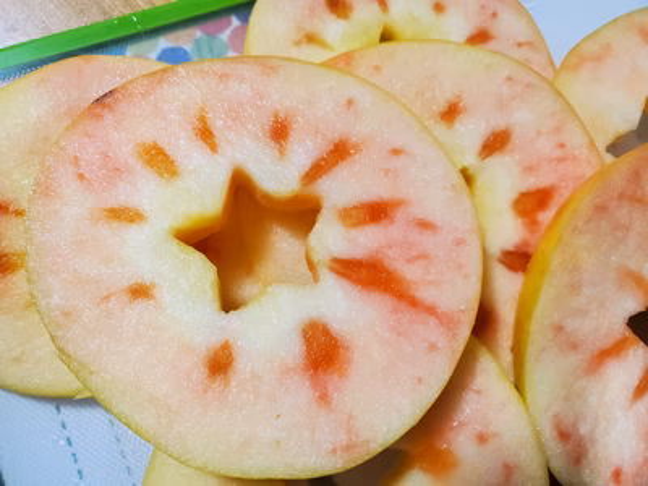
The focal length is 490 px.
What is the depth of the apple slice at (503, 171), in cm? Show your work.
Edge pixels: (338, 54), (512, 374)
True size ≈ 8.2 cm
Apparent size = √((512 - 338)² + (374 - 54)²) = 364 px
Distance = focal length · true size / apparent size = 490 · 8.2 / 364 = 11.0 cm
